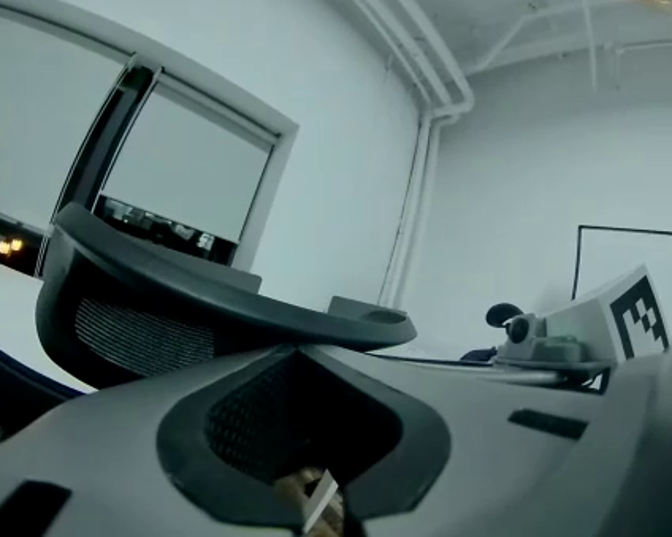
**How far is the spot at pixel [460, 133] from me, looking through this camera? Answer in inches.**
~72.7 in.

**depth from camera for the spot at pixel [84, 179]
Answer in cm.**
~59.6 cm.

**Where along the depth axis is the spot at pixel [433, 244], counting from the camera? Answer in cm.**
~184.7 cm.

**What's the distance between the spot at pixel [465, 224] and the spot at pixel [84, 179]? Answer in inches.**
~89.8 in.

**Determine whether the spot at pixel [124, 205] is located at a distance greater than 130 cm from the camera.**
No.

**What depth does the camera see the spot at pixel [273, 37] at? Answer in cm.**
~82.4 cm.

